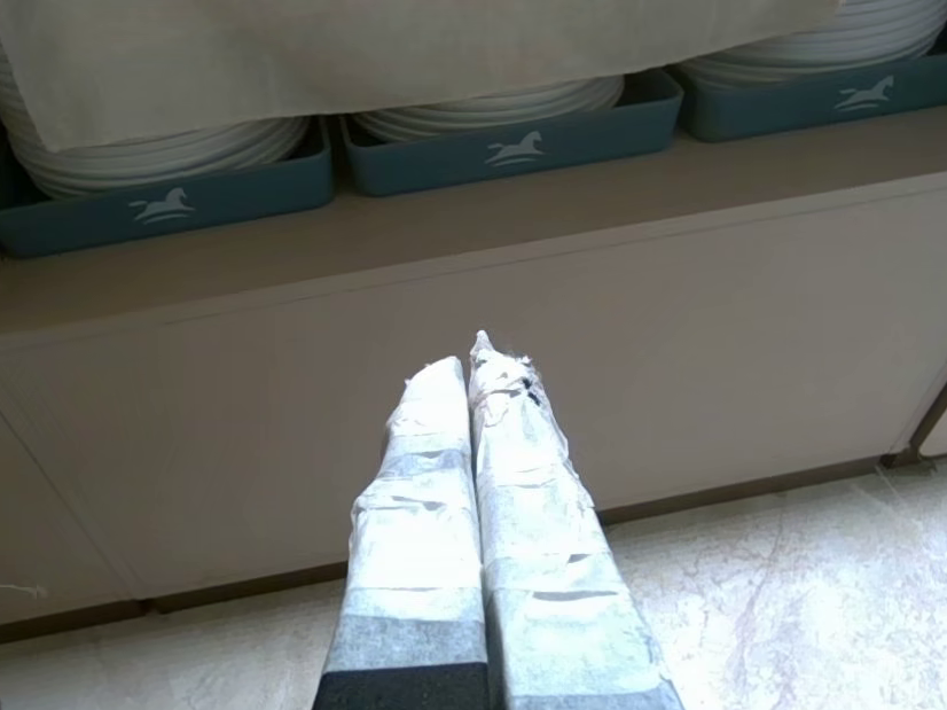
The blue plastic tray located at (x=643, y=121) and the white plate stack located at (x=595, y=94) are 41 millimeters apart.
